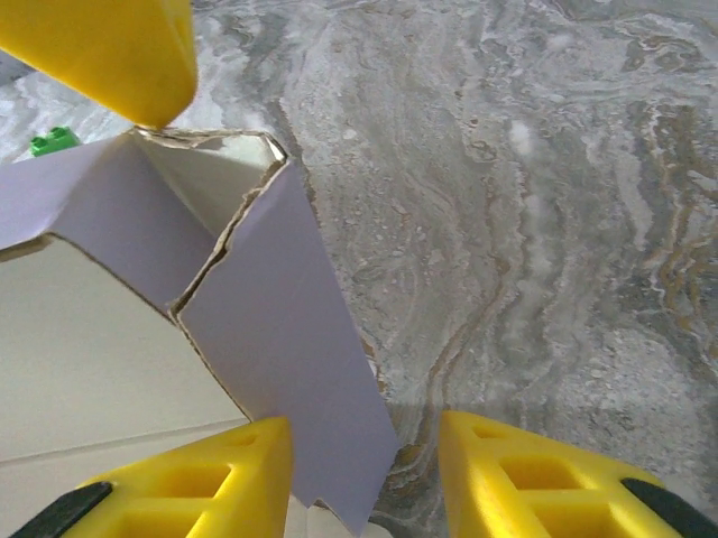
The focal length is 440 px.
(1) distance the spot at pixel (x=605, y=204) and the spot at pixel (x=522, y=66)
Report lengths in cm. Tell me briefly.
Solution: About 14.0 cm.
(2) Find the depth of the spot at pixel (x=213, y=287). Report lengths in cm. Answer in a sentence.
Solution: The depth is 7.0 cm.
(3) Distance from the spot at pixel (x=213, y=287) to the spot at pixel (x=443, y=242) in cm? Answer in a sentence.
Solution: It comes to 18.1 cm.
(4) Does the spot at pixel (x=624, y=466) lie beyond 9 cm of the camera?
Solution: No.
(5) The spot at pixel (x=522, y=66) vs the spot at pixel (x=152, y=29): is the first one nearer the camera?
Solution: No.
(6) Please report the distance between the lens and the spot at pixel (x=605, y=204). Report lengths in cm. Answer in a sentence.
Solution: I'd say 22.9 cm.
(7) Where along the depth axis is the spot at pixel (x=443, y=242), counting from the camera in cm? Tell me briefly.
Solution: 23.7 cm from the camera.
(8) Given 50 cm, is the spot at pixel (x=527, y=244) nearer the camera than that?
Solution: Yes.
